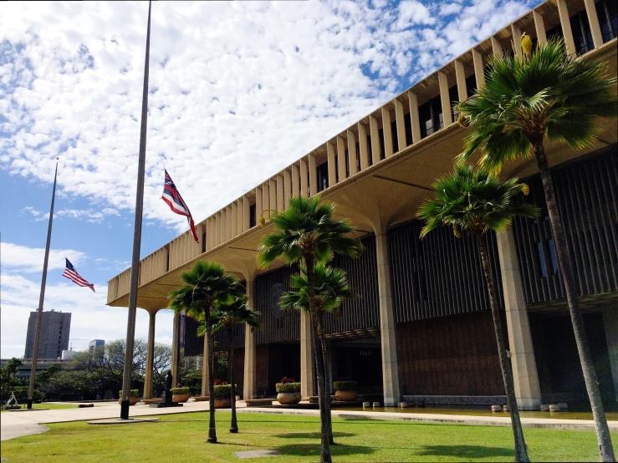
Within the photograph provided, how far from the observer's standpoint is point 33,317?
133 feet

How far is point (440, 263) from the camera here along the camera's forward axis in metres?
29.1

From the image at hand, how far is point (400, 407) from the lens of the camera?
2834 cm

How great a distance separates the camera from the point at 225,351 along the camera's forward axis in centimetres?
6062

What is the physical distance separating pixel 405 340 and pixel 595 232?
1460 cm

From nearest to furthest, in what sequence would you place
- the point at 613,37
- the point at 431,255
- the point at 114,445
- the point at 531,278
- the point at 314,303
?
1. the point at 314,303
2. the point at 114,445
3. the point at 613,37
4. the point at 531,278
5. the point at 431,255

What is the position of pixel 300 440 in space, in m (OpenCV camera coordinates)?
(-0.29, 7.17, 16.91)

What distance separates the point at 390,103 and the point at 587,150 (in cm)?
979

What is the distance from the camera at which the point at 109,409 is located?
38.9 meters

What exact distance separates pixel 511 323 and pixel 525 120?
1481 centimetres

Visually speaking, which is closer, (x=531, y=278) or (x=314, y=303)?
(x=314, y=303)

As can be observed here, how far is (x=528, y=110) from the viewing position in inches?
442

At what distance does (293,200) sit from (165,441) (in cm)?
975

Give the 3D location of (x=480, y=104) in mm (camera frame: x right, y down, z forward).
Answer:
(4188, -3115, 12070)

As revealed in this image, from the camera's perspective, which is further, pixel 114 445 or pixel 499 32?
pixel 499 32

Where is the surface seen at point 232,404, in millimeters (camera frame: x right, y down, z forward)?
(-3140, 7126, 20391)

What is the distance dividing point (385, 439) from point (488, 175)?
8753mm

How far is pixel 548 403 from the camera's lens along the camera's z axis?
2539 cm

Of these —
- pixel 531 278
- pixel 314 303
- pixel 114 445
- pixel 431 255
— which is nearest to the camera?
pixel 314 303

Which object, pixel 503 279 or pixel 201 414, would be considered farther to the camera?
pixel 201 414

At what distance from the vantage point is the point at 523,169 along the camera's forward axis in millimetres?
24641

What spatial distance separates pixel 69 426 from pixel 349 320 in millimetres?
18847

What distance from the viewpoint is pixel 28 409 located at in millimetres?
38688
